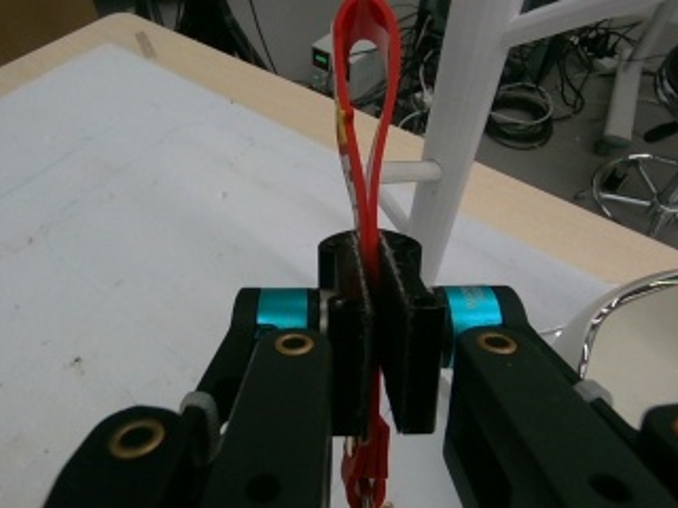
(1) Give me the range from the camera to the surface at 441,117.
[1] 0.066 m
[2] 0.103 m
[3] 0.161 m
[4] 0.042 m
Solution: 3
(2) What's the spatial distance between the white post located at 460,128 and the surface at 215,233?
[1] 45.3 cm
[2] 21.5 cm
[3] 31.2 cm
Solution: 2
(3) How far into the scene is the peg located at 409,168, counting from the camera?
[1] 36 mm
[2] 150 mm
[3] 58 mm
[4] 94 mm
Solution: 2
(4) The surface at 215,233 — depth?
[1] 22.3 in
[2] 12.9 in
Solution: 2
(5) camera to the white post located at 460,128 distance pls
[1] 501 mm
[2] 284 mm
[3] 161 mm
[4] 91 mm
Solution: 3
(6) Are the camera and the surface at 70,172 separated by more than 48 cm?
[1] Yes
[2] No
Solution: 2
